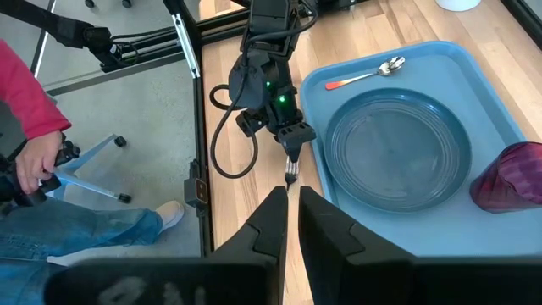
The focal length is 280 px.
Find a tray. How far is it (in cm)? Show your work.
Location: (454, 230)
Edges: (323, 187), (524, 137)
Size in the image = sqrt((524 - 323)^2 + (187 - 137)^2) = 207 px
True size ≈ 34.9 cm
Depth = focal length * true size / size in the image = 280 * 34.9 / 207 = 47.2 cm
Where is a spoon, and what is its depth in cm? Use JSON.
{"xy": [392, 64], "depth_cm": 57.4}
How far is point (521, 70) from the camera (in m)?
0.534
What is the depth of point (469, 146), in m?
0.461
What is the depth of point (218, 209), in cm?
54.2
